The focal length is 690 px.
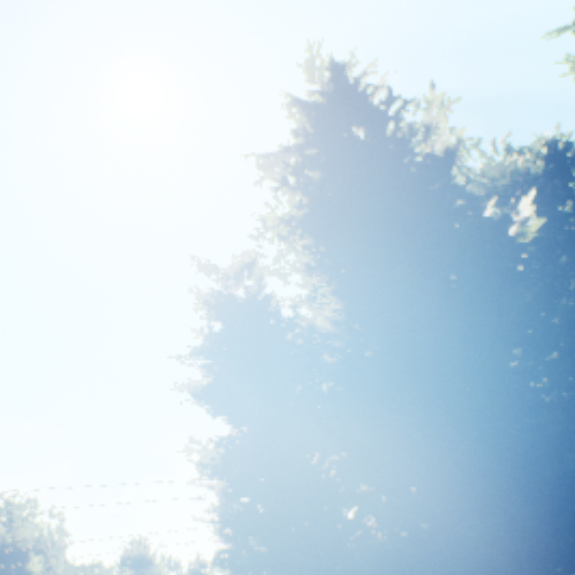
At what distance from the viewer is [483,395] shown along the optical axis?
1068 centimetres

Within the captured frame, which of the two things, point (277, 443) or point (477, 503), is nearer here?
point (477, 503)

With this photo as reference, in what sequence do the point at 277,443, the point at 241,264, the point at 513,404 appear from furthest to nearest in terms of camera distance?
1. the point at 241,264
2. the point at 277,443
3. the point at 513,404

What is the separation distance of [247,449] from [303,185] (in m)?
5.01

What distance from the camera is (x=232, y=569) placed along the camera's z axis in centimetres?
1278

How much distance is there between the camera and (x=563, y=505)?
9431 millimetres

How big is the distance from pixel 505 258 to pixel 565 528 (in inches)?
157

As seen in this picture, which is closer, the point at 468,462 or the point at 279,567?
the point at 468,462

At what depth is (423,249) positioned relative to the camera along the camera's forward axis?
11.4 meters

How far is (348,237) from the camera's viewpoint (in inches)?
434

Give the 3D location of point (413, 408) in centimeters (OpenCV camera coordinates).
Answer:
(170, 177, 995)

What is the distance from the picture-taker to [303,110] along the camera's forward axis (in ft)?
46.7

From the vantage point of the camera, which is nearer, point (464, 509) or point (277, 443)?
point (464, 509)

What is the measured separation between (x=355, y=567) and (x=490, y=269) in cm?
571

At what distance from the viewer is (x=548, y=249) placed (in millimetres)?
31809

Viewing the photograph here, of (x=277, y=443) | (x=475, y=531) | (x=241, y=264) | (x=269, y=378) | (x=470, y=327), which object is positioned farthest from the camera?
(x=241, y=264)

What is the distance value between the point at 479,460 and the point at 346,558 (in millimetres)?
3799

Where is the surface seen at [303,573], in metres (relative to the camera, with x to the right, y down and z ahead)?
(0.24, 5.43, 12.64)

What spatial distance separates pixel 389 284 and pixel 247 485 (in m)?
5.28

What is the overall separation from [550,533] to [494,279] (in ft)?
12.3

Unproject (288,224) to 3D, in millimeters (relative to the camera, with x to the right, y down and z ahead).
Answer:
(-82, -1084, 12750)

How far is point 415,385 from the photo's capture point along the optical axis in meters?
10.6

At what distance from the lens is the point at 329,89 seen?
573 inches
